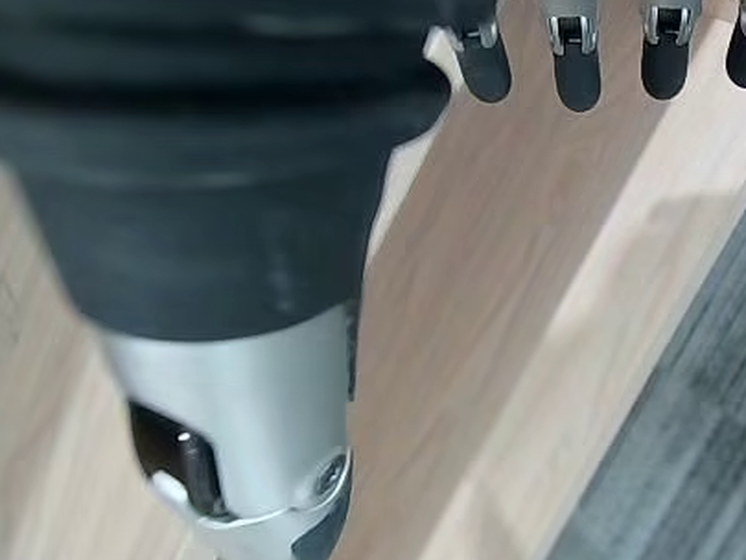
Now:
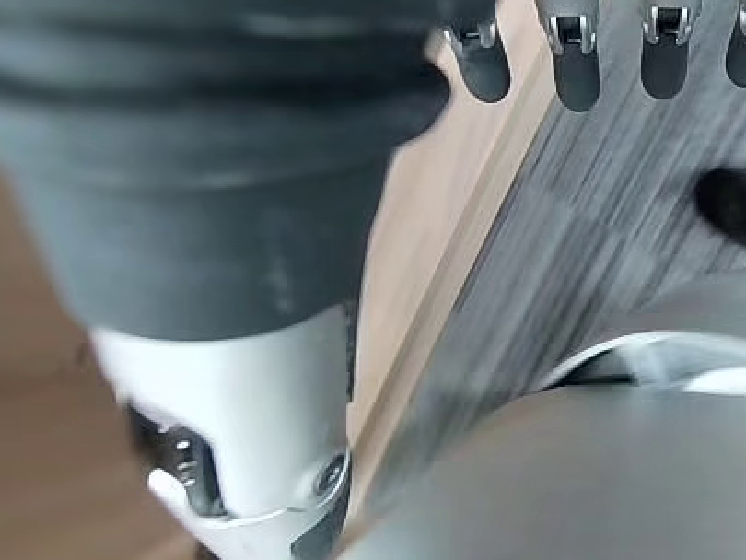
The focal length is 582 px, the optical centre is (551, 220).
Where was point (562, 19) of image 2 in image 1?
on the gripper
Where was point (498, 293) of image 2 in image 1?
[629, 492]
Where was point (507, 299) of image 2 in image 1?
[639, 501]
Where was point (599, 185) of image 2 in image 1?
out of view
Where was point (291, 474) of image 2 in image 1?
on the gripper
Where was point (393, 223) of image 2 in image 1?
[524, 411]
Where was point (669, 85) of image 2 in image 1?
on the gripper
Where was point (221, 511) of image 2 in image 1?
on the gripper
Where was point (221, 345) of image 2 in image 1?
on the gripper
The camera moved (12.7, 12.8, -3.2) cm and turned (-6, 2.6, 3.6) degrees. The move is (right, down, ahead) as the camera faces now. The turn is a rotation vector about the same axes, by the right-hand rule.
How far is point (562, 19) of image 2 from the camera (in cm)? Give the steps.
Same point in image 1: it moves with the camera, so can't triangulate
Depth by eye ≈ 14.8 cm
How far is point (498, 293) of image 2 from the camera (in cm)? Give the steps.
Same point in image 1: (629, 492)
Lens distortion: small
Corrected for the turn = (629, 492) rotated by (6, -2.6, -3.6) degrees = (614, 415)
Shift in y = 415 - 293 = 122 px
Pixels from centre = 415 - 220 = 195 px
Depth = (focal length × move down - pixels from centre × move ahead) / shift = (582 × 12.8 - 195 × (-3.2)) / 122 = (7449.6 - (-624)) / 122 = 8073.6 / 122 = 66.2 cm
